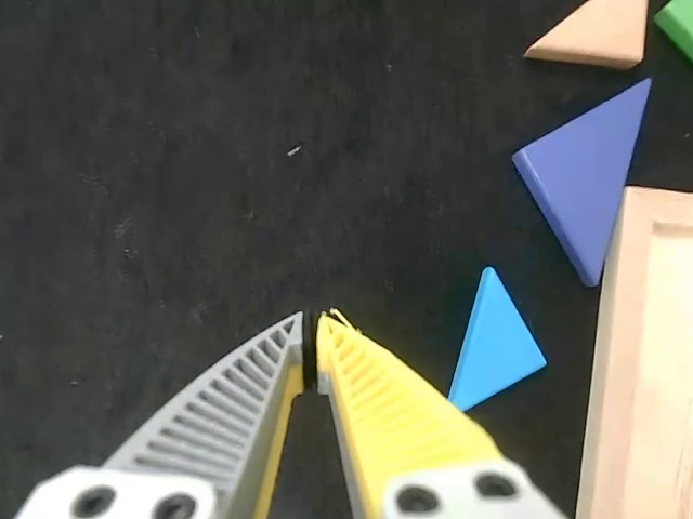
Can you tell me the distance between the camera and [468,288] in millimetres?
160

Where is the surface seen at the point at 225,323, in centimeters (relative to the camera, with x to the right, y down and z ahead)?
(-3.6, 2.3, 16.1)

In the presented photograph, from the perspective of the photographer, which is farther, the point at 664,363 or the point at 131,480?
the point at 664,363

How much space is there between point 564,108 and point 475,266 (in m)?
0.059

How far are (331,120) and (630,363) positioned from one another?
0.121m

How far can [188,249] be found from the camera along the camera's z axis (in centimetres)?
16.2

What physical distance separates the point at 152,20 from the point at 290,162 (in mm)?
67

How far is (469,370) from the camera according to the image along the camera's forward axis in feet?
0.491

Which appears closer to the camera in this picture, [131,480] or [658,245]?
[131,480]

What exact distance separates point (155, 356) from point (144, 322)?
0.038 ft

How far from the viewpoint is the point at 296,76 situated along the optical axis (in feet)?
0.535

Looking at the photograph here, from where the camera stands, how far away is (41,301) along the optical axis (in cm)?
16.2

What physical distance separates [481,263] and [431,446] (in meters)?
0.086

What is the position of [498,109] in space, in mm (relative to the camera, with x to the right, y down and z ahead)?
(53, -47, 161)

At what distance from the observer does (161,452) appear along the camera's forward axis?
0.082m

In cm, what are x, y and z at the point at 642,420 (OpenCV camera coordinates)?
(9.5, 5.1, 15.2)

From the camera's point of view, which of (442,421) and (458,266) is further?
(458,266)

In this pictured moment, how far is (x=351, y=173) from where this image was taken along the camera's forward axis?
0.162 m

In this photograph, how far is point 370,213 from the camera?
0.161m

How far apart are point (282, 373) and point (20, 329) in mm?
107

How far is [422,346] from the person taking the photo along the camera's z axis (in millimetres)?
159
